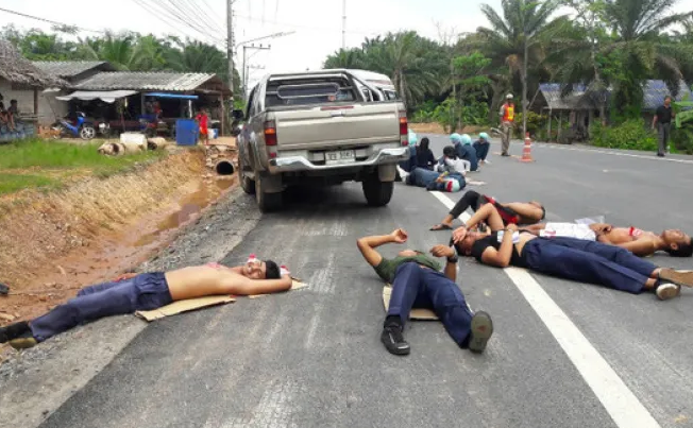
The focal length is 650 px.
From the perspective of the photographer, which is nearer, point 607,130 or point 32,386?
point 32,386

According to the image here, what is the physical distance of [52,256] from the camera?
9784mm

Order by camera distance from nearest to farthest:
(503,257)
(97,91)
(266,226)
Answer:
(503,257)
(266,226)
(97,91)

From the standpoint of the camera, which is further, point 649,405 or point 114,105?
point 114,105

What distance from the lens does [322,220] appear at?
370 inches

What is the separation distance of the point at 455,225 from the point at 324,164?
2010mm

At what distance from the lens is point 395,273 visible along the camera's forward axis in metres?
5.13

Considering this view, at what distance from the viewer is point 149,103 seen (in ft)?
102

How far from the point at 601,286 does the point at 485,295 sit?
111cm

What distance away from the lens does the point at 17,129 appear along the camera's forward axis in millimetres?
20927

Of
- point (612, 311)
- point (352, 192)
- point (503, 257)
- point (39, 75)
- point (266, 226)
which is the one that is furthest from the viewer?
point (39, 75)

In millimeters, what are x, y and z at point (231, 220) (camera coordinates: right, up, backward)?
(-1800, -100, -10155)

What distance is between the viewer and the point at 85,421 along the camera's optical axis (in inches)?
132

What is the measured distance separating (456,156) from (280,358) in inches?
443

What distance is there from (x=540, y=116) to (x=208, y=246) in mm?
39301

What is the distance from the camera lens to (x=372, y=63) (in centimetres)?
6329

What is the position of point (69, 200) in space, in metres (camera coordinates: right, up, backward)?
(-4.93, 0.25, -11.60)

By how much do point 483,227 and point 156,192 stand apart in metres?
11.3

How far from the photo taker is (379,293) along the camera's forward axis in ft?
18.2

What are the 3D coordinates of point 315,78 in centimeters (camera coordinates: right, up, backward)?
(-55, 239, -1141)

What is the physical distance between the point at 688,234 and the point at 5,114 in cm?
1968

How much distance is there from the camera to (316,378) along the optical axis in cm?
381
